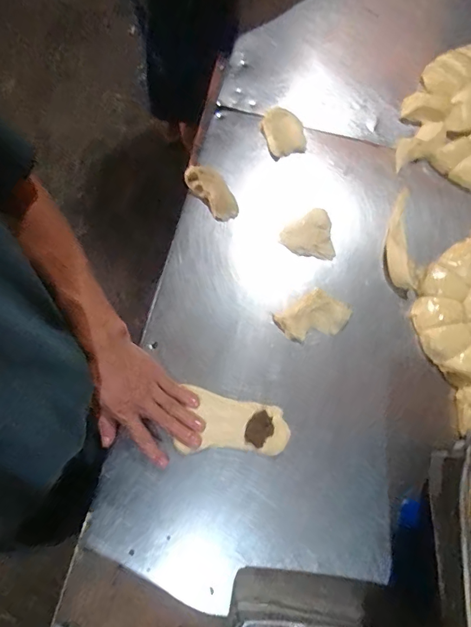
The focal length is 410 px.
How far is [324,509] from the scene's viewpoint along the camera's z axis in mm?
511

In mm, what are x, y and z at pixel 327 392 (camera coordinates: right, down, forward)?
(123, 105, 548)

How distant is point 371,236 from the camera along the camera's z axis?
1.977 feet

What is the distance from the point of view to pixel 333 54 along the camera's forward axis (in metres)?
0.732

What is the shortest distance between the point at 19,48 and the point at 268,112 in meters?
1.886

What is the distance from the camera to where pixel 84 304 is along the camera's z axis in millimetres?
460

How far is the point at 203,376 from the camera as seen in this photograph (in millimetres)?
560

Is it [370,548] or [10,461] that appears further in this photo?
[370,548]

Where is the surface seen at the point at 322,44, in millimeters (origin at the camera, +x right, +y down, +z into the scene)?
(155, -479, 731)

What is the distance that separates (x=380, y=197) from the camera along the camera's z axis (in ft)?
2.052

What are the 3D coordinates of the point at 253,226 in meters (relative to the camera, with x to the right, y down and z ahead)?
(0.027, -0.130, 0.613)

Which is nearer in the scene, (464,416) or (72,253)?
(72,253)

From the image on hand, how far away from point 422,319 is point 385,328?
0.052m

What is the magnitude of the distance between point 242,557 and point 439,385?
0.334 metres

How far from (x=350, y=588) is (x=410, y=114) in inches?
27.58

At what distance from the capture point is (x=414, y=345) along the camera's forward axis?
56.6cm

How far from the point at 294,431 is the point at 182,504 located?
0.549ft

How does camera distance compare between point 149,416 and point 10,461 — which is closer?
point 10,461

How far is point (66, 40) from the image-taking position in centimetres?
205.3

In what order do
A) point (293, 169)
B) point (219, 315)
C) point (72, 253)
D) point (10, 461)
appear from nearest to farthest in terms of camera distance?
point (10, 461) < point (72, 253) < point (219, 315) < point (293, 169)

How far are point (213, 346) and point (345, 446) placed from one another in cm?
21.8

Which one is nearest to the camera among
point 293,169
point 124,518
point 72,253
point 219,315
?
point 72,253

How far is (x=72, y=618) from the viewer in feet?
1.539
